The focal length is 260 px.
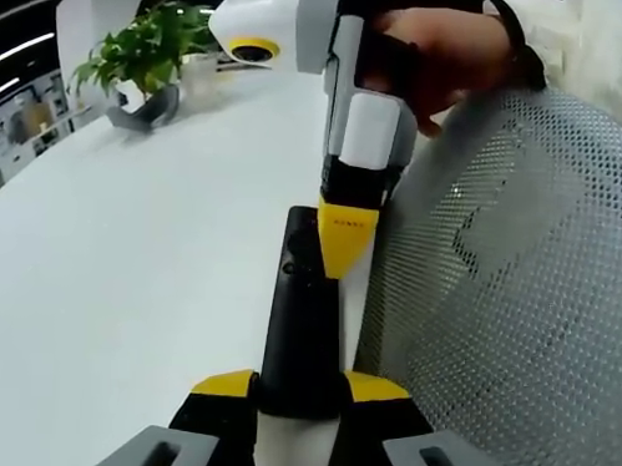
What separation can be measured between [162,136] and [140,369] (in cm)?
42.8

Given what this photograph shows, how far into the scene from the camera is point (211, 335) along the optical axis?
5.33 inches

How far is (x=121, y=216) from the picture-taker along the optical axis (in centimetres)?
22.3

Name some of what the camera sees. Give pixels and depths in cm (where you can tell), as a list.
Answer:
- white table [102, 282]: 15.8 cm
- mesh chair [526, 319]
- plant [146, 51]: 38.7 cm
- black remote [299, 307]: 12.8 cm

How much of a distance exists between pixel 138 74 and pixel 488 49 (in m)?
0.638

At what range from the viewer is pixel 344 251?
0.440ft

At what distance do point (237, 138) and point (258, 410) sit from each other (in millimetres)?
352

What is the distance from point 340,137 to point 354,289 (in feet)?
0.319

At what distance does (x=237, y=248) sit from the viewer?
0.189 meters

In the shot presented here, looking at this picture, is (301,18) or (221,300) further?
(221,300)

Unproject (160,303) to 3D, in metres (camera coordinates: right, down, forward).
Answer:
(-0.100, 0.046, 0.150)

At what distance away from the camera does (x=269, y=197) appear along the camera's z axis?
24.1 cm

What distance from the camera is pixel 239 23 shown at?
9.1 cm

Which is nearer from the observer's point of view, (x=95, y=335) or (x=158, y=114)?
(x=95, y=335)

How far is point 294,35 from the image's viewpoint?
10.1 cm

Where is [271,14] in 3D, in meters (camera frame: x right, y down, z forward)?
(-0.017, -0.097, 0.086)

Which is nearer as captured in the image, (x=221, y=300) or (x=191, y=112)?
(x=221, y=300)

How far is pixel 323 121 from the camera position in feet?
1.382
